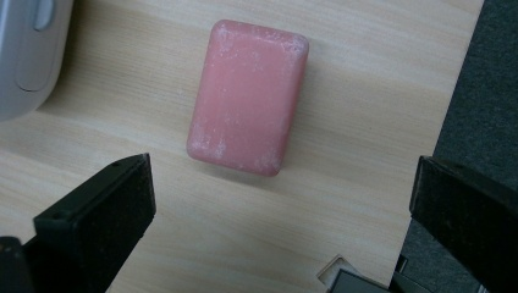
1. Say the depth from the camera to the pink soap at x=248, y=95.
Approx. 136 mm
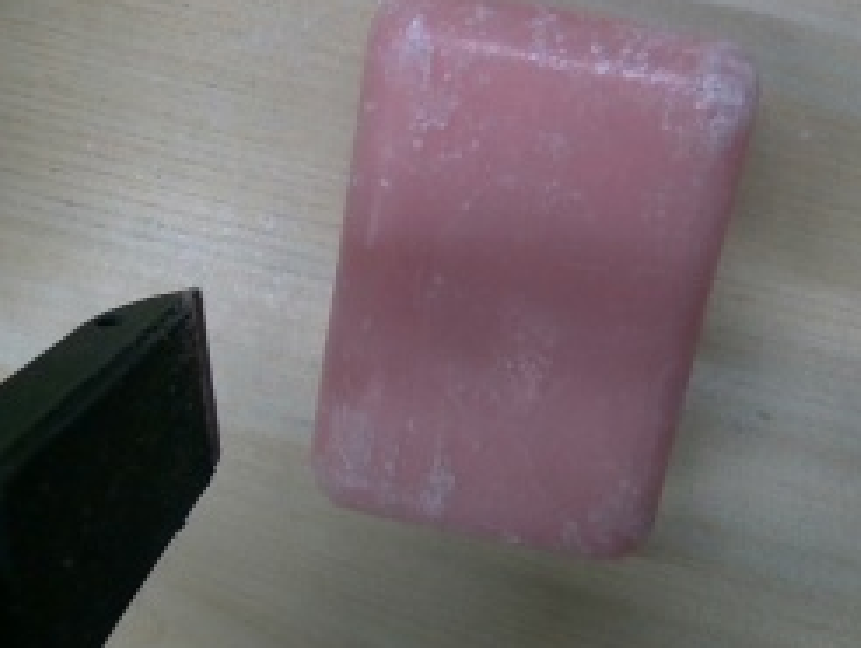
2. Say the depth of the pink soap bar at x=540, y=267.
Approx. 101 mm
